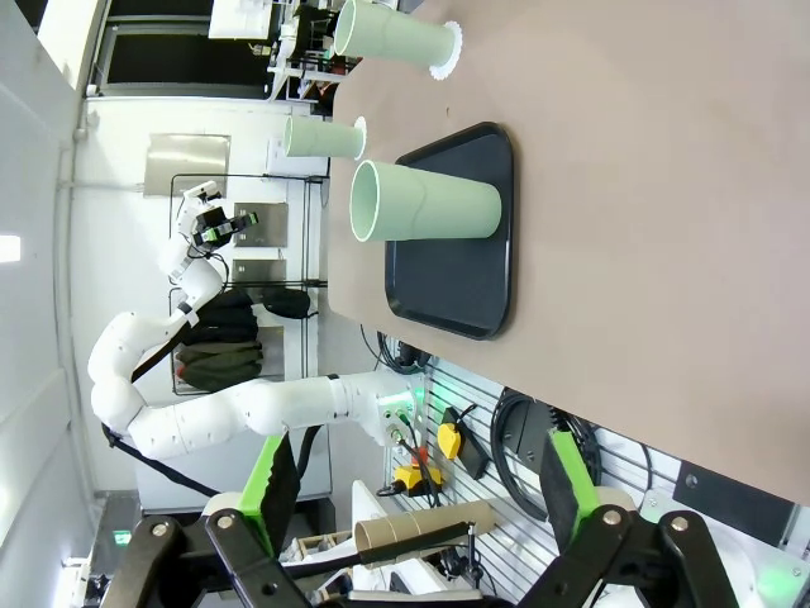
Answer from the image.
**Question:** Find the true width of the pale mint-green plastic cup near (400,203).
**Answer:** 0.07 m

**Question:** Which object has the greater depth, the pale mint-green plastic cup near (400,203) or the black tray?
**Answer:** the black tray

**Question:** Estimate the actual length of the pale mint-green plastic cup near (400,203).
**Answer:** 0.17 m

